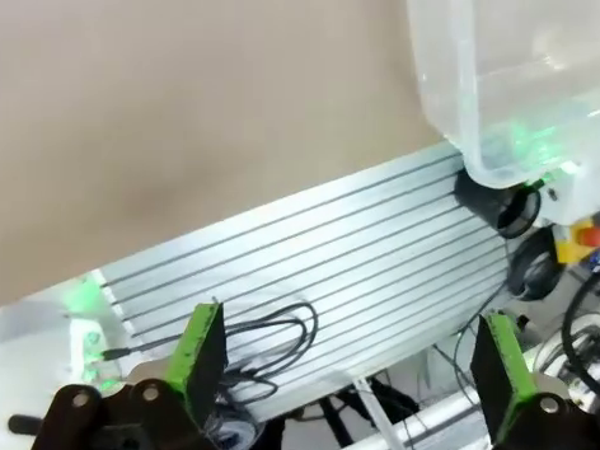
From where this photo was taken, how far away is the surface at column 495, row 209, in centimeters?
Roughly 57.0 centimeters from the viewpoint.
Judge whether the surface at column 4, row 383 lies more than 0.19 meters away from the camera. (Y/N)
Y.
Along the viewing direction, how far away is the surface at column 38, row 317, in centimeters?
Maybe 48.4 centimeters.
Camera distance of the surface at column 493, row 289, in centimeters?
It's 79.7 centimeters away.
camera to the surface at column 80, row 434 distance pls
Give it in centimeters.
Roughly 8.8 centimeters from the viewpoint.
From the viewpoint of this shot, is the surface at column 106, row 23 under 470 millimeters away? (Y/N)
Y.
